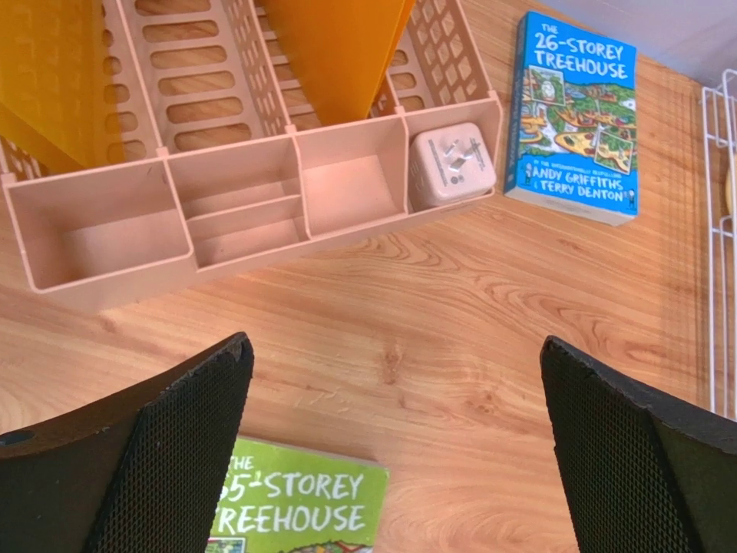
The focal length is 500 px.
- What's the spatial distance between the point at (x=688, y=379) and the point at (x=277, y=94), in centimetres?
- Around 46.6 cm.
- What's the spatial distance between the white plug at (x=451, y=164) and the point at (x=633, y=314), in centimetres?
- Around 25.3 cm.
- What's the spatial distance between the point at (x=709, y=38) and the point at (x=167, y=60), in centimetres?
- Around 54.7 cm.
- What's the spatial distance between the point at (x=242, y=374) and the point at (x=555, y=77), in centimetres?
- Around 46.6 cm.
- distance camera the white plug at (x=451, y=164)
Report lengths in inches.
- It's 15.2 in away.
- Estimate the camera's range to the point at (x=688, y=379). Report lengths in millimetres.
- Roughly 480 mm from the viewpoint.
